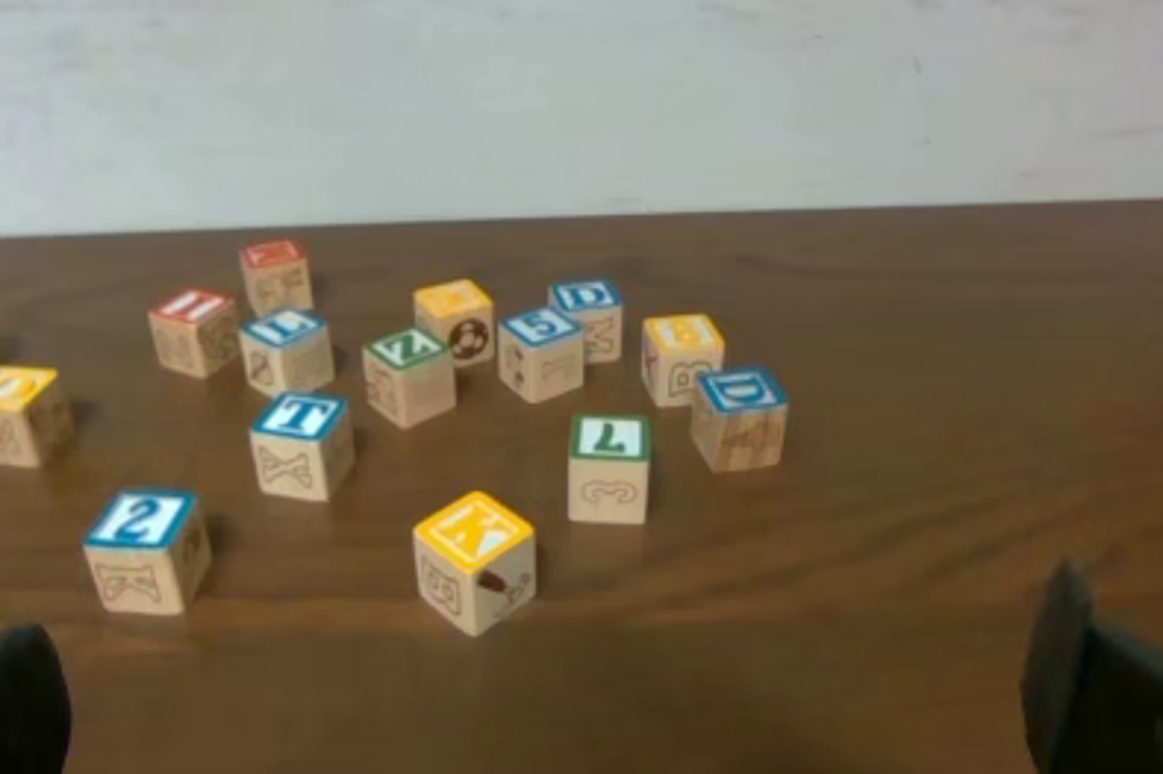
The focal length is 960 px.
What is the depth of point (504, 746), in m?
0.282
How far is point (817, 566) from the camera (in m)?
0.347
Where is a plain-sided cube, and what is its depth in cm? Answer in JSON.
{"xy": [472, 540], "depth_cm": 31.4}
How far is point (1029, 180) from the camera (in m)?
0.637
